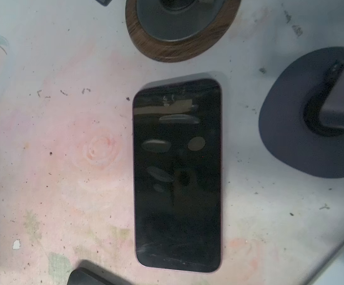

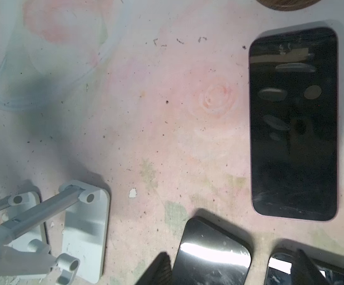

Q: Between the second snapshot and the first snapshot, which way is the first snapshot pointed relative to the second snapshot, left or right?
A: right
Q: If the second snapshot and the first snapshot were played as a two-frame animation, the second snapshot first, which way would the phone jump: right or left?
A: left
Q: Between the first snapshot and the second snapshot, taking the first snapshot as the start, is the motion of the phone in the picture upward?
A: yes
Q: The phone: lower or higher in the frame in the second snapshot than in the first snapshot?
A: higher
